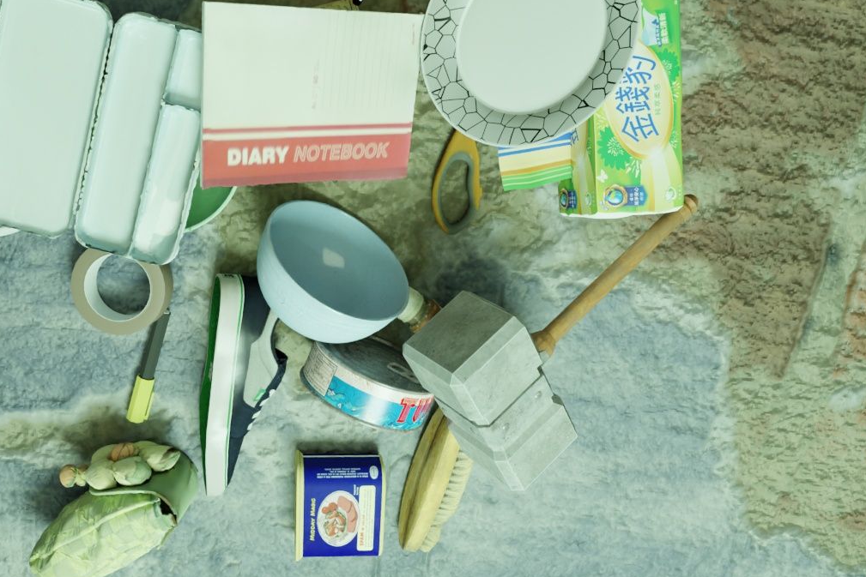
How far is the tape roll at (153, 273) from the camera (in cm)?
77.0
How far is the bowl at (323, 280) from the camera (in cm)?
73.6
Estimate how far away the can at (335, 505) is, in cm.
84.1
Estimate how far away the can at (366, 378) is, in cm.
76.0
